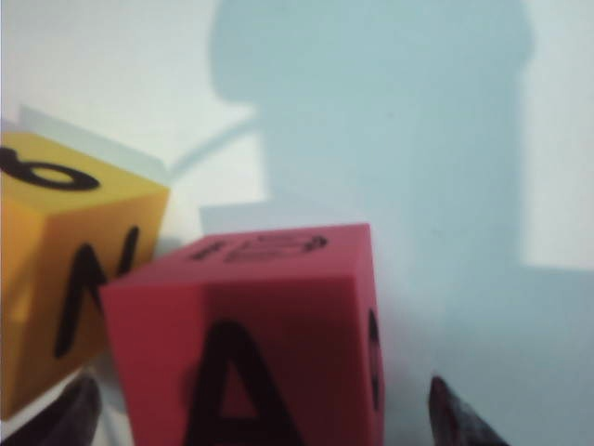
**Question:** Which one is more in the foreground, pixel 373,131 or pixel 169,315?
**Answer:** That's pixel 169,315.

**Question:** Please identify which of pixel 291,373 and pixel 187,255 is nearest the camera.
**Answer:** That would be pixel 291,373.

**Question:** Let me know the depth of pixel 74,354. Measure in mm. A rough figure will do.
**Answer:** I'd estimate 112 millimeters.

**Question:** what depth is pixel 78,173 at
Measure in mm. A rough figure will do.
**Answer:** Close to 115 millimeters.

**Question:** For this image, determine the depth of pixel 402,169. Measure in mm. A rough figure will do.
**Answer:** Roughly 117 millimeters from the viewpoint.

